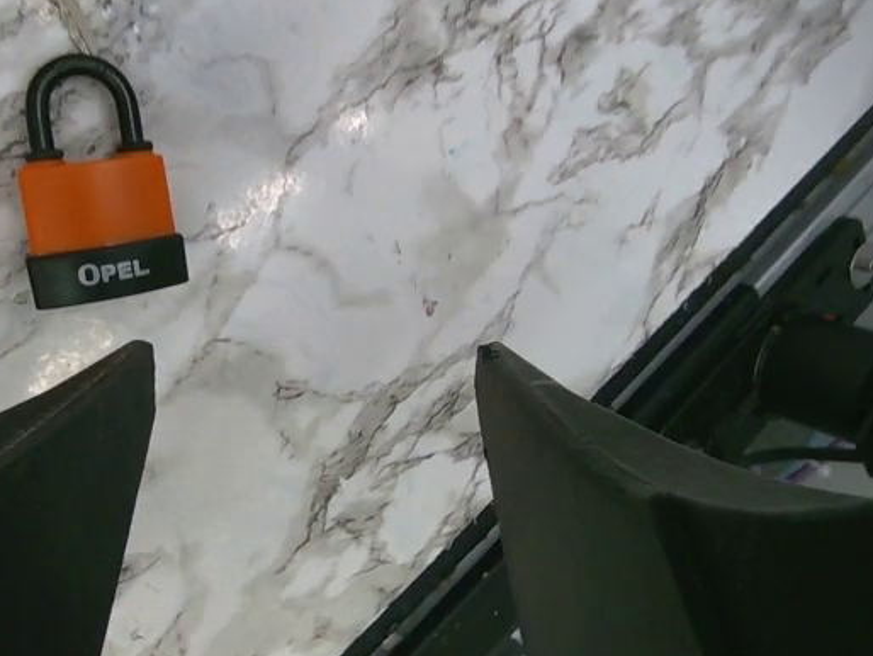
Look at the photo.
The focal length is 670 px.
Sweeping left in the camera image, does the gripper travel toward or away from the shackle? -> Toward
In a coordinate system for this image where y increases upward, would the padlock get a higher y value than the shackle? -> No
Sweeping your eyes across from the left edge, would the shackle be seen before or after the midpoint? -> Before
